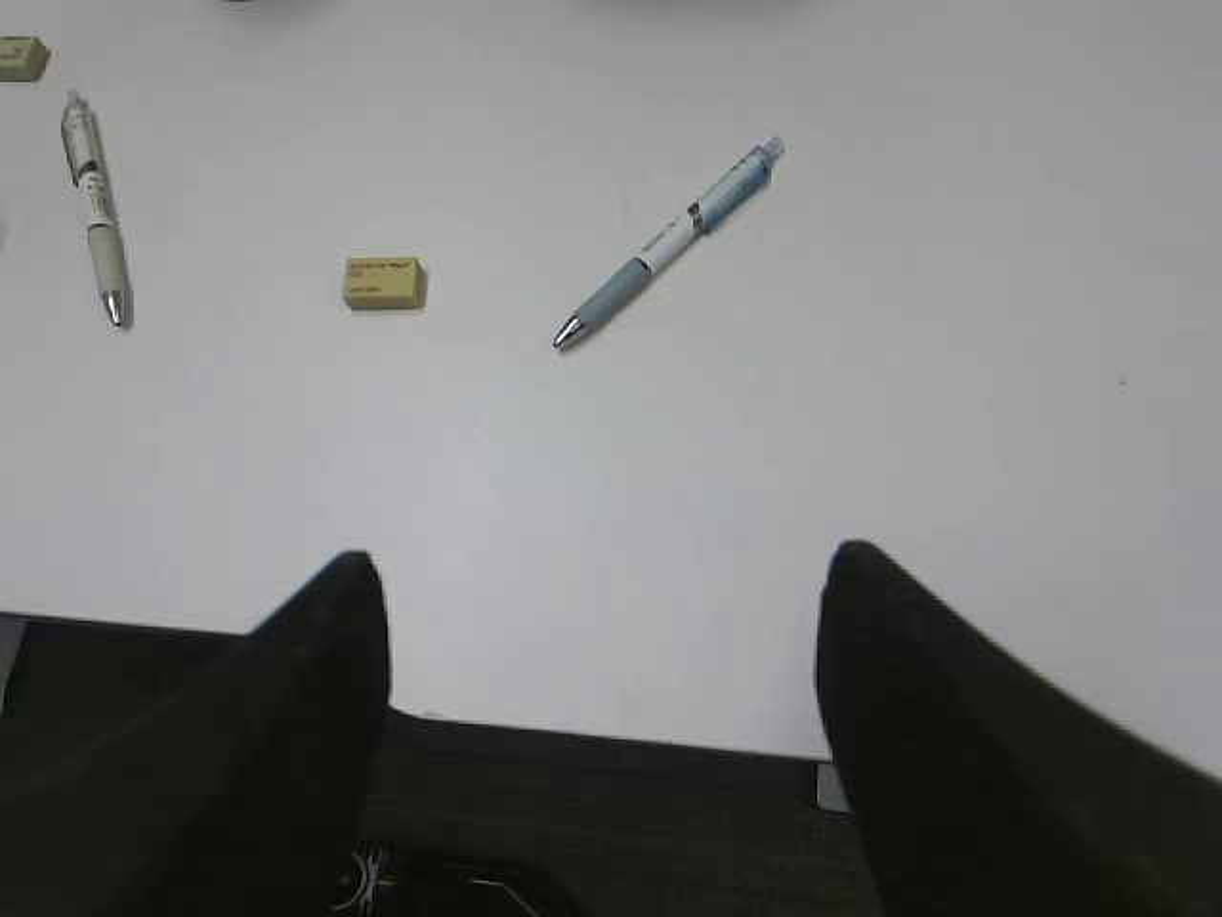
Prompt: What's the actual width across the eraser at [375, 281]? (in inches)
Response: Roughly 0.9 in

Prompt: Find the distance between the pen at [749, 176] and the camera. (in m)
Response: Roughly 0.424 m

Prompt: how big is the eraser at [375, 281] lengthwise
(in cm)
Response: Roughly 3.4 cm

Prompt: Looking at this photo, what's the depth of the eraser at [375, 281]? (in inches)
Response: Roughly 16.2 in

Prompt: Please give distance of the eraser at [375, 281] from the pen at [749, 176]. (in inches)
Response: Roughly 6.8 in

